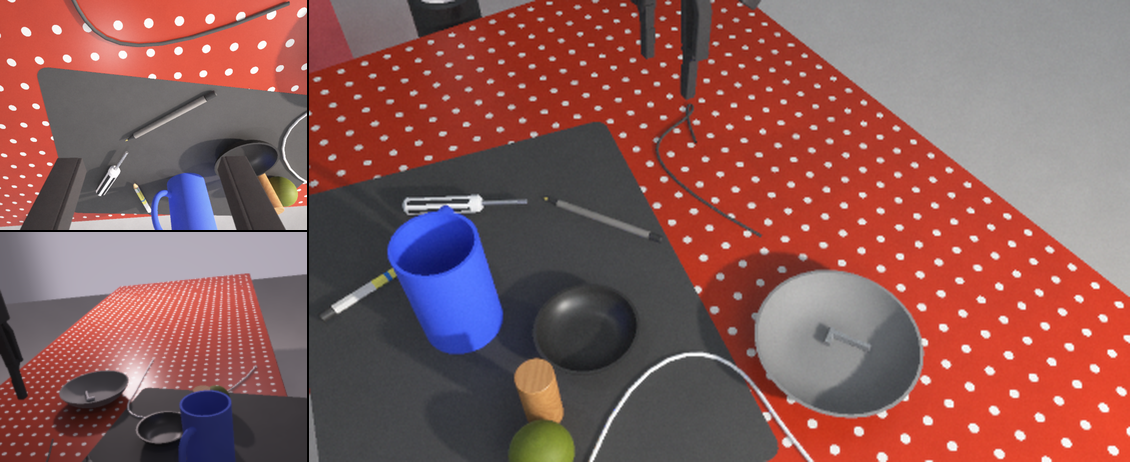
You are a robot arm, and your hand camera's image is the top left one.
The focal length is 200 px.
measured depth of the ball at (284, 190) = 0.33 m
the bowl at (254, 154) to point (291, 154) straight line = 0.07 m
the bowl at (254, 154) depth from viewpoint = 0.31 m
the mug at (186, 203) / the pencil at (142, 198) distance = 0.11 m
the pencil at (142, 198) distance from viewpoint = 0.38 m
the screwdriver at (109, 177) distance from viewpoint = 0.31 m
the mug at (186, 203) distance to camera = 0.30 m
